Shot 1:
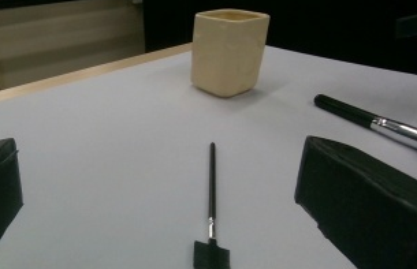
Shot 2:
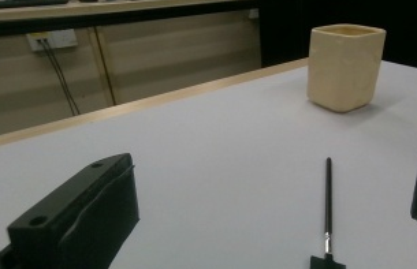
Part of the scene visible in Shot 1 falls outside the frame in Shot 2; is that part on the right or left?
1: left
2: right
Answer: 2: right
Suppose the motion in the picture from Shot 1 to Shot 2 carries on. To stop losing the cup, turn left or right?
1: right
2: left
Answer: 1: right
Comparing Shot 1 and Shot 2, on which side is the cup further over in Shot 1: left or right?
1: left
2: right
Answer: 1: left
